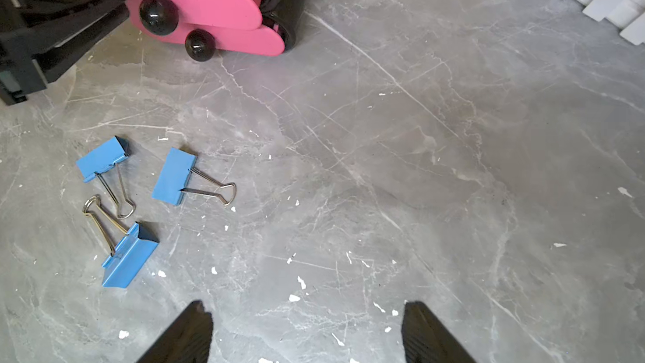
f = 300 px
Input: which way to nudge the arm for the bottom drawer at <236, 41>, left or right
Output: left
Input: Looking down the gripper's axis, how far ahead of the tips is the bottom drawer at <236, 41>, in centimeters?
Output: 26.6 cm
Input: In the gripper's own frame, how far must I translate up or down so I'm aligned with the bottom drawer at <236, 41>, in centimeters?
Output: up by 4.2 cm
